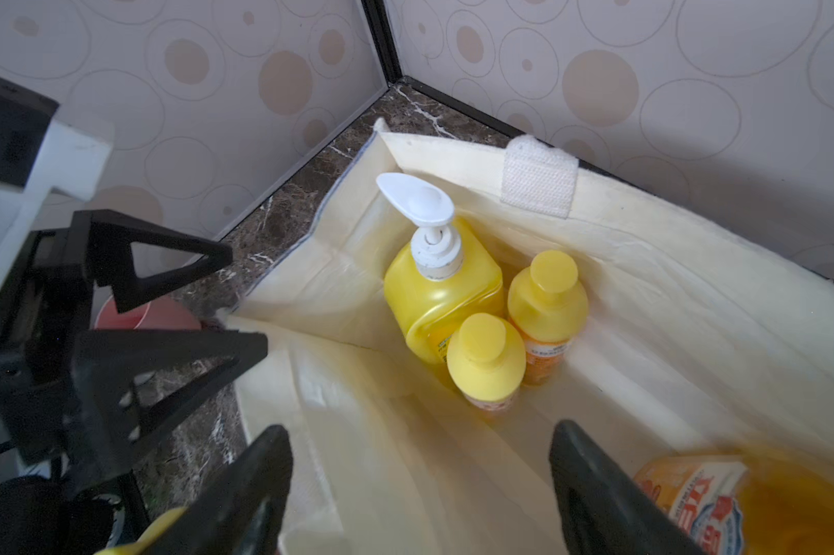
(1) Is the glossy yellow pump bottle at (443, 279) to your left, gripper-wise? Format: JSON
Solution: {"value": false}
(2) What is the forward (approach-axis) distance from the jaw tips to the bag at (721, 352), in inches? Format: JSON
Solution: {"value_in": 3}
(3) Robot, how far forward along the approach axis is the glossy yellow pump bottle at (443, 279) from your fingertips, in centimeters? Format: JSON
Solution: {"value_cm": 14}
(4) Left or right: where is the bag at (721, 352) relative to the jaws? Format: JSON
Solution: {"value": "right"}
